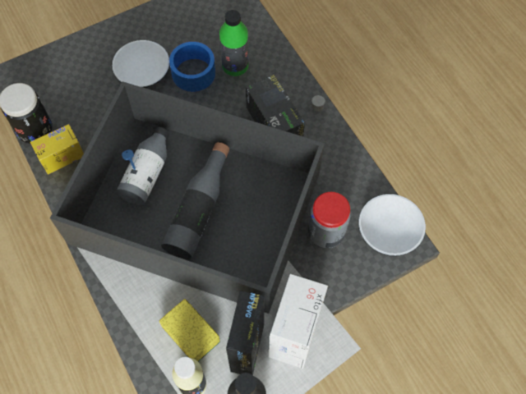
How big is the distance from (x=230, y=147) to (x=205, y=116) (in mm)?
100

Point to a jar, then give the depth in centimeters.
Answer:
(25,112), 129.5 centimeters

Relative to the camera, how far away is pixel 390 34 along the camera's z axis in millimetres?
2280

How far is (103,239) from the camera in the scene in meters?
1.191

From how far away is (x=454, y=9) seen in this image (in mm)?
2326

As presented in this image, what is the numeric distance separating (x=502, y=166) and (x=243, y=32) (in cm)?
106.1

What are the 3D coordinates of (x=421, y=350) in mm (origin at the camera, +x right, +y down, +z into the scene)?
(418, 405, 1837)

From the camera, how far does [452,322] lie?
1870mm

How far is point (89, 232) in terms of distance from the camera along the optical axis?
118.4 cm

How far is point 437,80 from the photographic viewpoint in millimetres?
2205

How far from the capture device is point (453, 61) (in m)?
2.236

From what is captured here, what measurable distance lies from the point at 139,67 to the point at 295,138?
41.5 cm

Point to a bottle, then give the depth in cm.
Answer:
(145, 168), 130.2 cm

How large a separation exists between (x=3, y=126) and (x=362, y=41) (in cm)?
116.5

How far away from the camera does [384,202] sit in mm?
1319

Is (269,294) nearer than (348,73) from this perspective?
Yes

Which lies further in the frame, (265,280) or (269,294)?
(265,280)

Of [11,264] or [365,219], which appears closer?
[365,219]

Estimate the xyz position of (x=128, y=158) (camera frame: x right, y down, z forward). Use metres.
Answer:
(-0.254, -0.072, 1.313)
